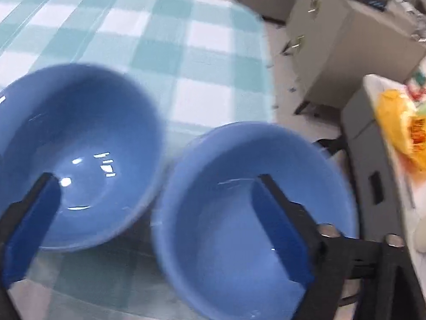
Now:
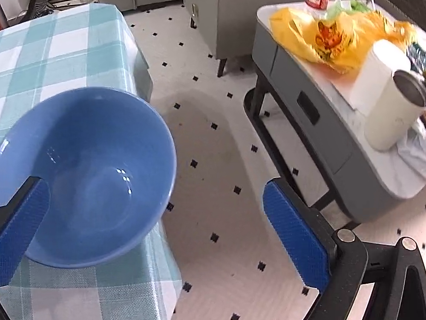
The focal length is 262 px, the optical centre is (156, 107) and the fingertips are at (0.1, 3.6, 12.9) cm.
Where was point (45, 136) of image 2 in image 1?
[212, 158]
